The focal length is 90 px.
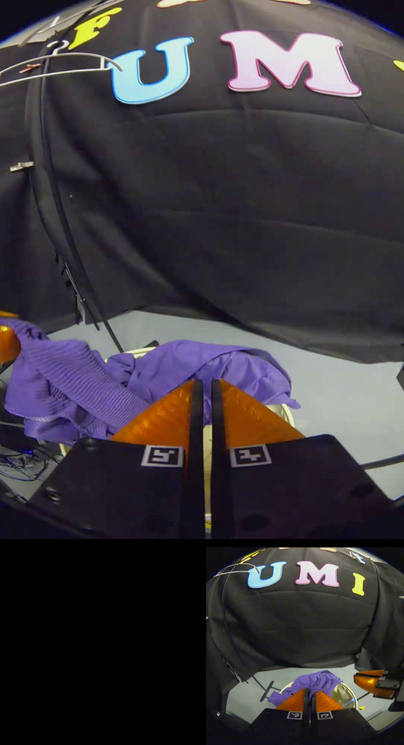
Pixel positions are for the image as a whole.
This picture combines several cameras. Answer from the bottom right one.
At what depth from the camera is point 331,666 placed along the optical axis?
3.350ft

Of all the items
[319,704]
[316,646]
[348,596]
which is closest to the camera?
[319,704]

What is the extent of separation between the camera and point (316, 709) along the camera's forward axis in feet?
0.24

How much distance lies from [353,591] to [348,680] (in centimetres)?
105.4

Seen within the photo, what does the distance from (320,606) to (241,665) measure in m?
1.05

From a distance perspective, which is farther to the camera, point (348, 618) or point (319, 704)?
point (348, 618)

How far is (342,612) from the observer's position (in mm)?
665

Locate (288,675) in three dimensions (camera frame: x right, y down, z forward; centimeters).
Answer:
(-18.9, 37.4, 92.1)

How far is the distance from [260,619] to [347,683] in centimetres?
113.9

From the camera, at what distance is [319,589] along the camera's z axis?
0.53 meters

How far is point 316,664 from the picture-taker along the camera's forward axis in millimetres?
998

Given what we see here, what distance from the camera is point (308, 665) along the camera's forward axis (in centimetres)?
100.0

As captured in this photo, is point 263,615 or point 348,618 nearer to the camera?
point 263,615

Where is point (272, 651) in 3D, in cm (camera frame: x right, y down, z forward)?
(-32.0, 5.6, 82.0)

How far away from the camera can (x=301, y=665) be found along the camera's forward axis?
1.02 meters

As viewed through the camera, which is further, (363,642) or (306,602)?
(363,642)

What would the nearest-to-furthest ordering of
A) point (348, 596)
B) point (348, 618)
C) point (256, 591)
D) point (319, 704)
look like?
point (319, 704) < point (256, 591) < point (348, 596) < point (348, 618)

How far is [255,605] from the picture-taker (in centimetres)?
52.5

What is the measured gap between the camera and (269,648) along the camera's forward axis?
79.8 centimetres

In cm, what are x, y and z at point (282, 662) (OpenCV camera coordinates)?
(-25.8, 20.7, 94.5)

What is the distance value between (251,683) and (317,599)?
1.23 m

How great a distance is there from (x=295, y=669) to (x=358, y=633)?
0.86m

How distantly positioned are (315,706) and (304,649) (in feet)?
2.61
